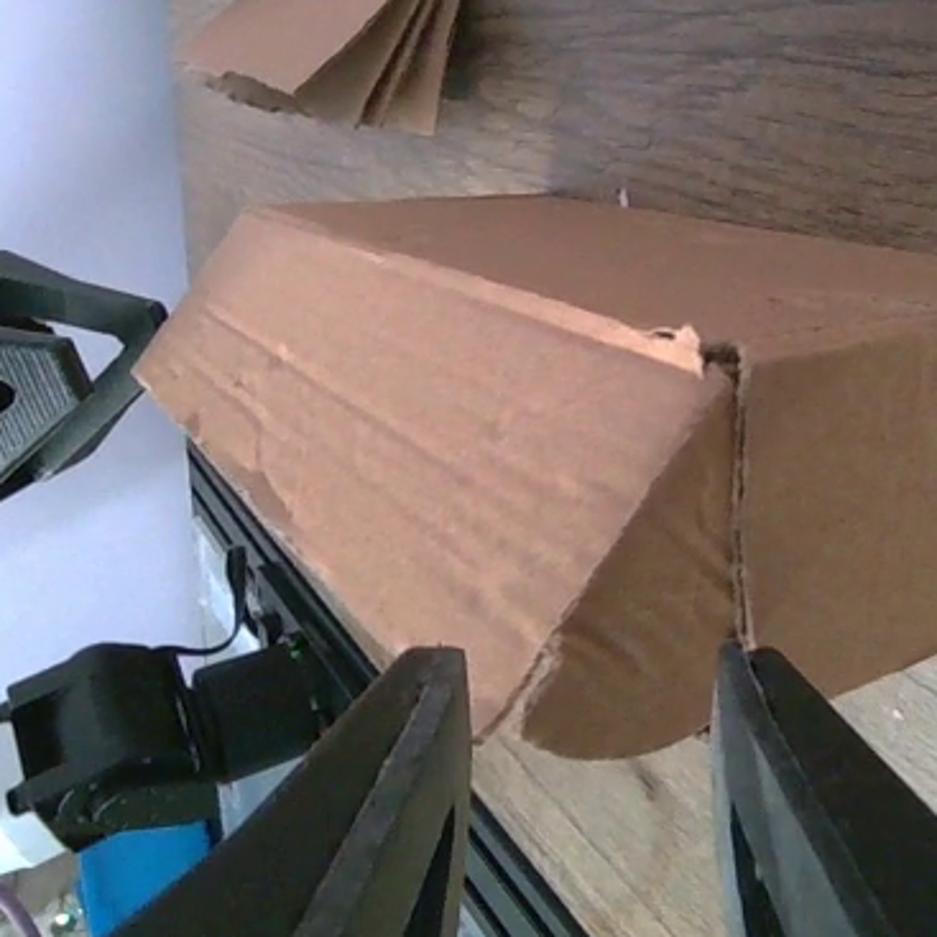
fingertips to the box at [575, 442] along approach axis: 1 inch
